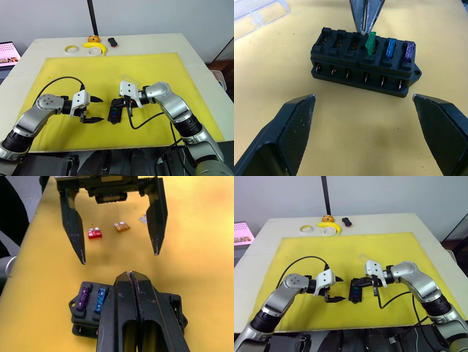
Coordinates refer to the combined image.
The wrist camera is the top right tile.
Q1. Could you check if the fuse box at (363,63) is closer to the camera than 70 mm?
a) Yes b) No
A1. b

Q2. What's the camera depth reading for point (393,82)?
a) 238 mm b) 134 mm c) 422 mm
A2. b

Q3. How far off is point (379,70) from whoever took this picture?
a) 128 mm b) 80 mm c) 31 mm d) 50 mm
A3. a

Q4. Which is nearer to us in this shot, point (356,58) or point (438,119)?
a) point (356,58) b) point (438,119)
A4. b

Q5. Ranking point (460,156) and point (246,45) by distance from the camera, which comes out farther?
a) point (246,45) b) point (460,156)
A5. a

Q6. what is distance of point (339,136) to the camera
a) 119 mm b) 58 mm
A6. a

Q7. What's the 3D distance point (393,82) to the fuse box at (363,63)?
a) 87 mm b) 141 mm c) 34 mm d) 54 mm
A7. c

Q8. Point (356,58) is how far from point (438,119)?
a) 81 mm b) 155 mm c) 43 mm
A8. a

